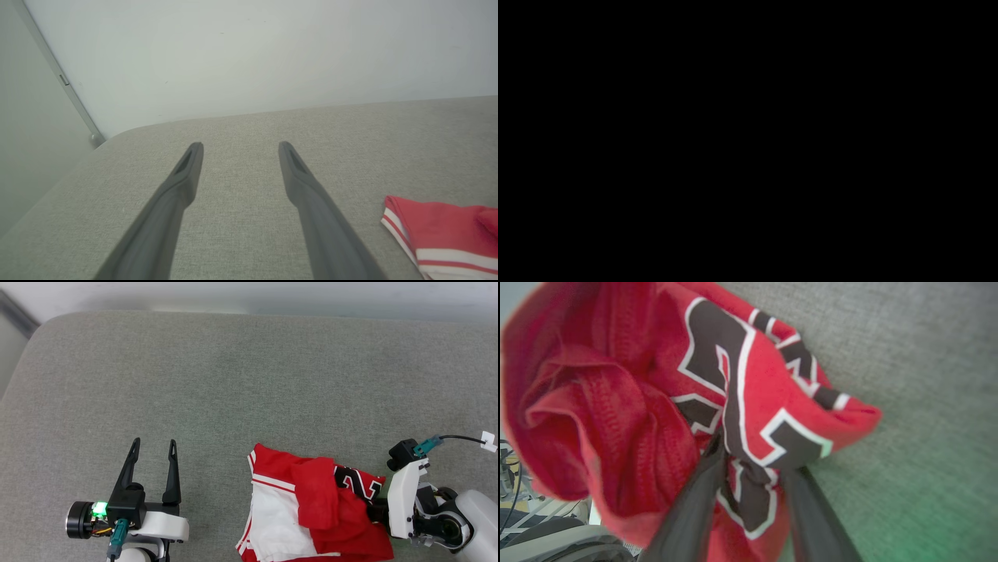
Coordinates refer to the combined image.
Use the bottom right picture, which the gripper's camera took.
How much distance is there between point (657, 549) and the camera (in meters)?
0.05

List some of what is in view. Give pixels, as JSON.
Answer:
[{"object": "garment", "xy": [617, 409]}]
